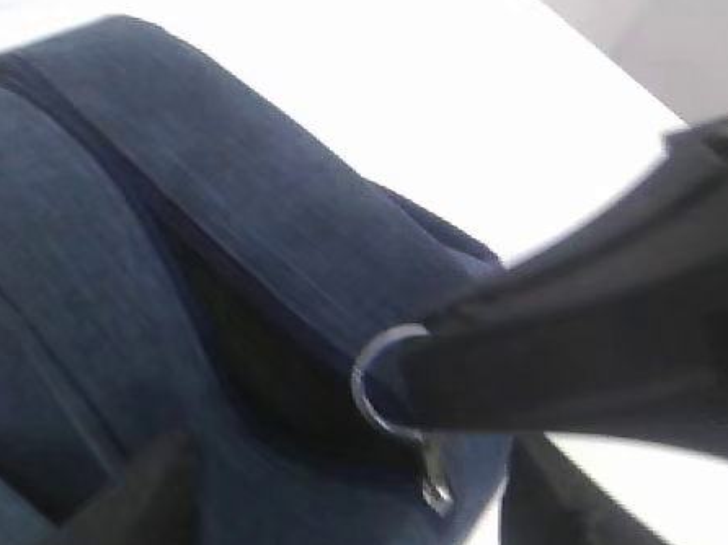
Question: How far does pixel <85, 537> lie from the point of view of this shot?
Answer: 8.6 centimetres

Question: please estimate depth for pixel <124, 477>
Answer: 10.1 centimetres

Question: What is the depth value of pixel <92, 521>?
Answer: 9.0 centimetres

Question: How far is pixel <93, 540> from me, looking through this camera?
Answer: 8.5 centimetres

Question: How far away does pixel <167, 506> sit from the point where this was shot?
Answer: 9.8 centimetres

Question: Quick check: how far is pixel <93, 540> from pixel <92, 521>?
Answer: 0.5 centimetres

